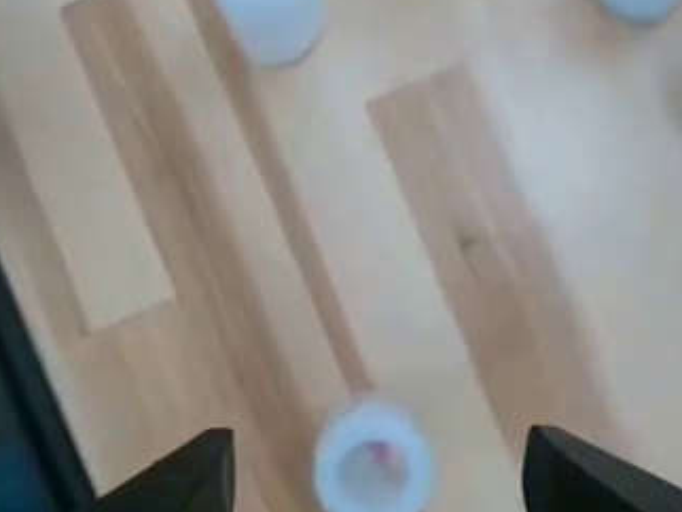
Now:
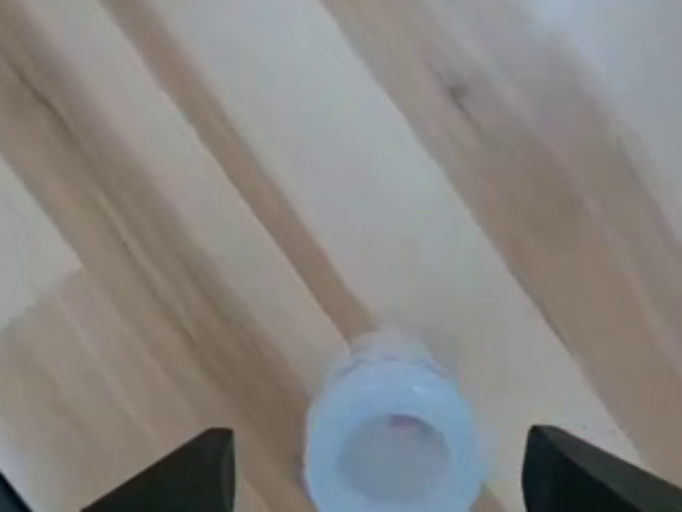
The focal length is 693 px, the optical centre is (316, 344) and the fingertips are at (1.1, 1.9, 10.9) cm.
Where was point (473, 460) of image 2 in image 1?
[424, 486]
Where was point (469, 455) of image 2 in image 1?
[422, 482]
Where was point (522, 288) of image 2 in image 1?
[483, 388]
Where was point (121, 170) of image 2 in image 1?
[221, 238]
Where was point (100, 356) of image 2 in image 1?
[170, 366]
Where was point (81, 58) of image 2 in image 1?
[213, 155]
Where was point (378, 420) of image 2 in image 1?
[370, 445]
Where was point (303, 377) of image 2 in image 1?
[315, 413]
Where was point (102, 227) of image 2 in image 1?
[196, 274]
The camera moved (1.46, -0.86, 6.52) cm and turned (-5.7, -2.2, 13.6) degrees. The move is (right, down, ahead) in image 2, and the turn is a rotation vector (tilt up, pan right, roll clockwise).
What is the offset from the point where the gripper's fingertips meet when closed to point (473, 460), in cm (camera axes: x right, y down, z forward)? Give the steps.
In image 1: (424, 486)
Lens distortion: small
With the camera's turn undone = (424, 486) rotated by (5.7, 2.2, -13.6) degrees = (472, 385)
Disparity in y = 385 - 460 = -75 px
Pixels from centre = 385 - 344 = 41 px
Depth = (focal length * move down - pixels from centre * move ahead) / disparity = (693 * (-0.86) - 41 * 6.52) / (-75) = (-595.98 - 267.32) / (-75) = -863.3 / (-75) = 11.5 cm
Right of the camera = (x - centre x) * depth / focal length = (473 - 316) * 11.5 / 693 = 2.6 cm
Down from the camera = (y - centre y) * depth / focal length = (460 - 344) * 11.5 / 693 = 1.9 cm
From the fingertips = (right, down, depth) - fingertips = (2.6, 1.9, 11.5) - (1.1, 1.9, 10.9) = (1.5, 0.0, 0.6) cm
Would closing now pinch that exact spot? maybe
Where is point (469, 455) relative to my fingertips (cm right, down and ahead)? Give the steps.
In image 1: (422, 482)
Lens distortion: small
With the camera's turn undone = (422, 482) rotated by (5.7, 2.2, -13.6) degrees = (469, 381)
Disparity in y = 381 - 455 = -74 px
Pixels from centre = 381 - 344 = 37 px
Depth = (focal length * move down - pixels from centre * move ahead) / disparity = (693 * (-0.86) - 37 * 6.52) / (-74) = (-595.98 - 241.24) / (-74) = -837.22 / (-74) = 11.3 cm
Right of the camera = (x - centre x) * depth / focal length = (469 - 316) * 11.3 / 693 = 2.5 cm
Down from the camera = (y - centre y) * depth / focal length = (455 - 344) * 11.3 / 693 = 1.8 cm
From the fingertips = (right, down, depth) - fingertips = (2.5, 1.8, 11.3) - (1.1, 1.9, 10.9) = (1.4, -0.1, 0.4) cm
Would closing now pinch that exact spot? yes
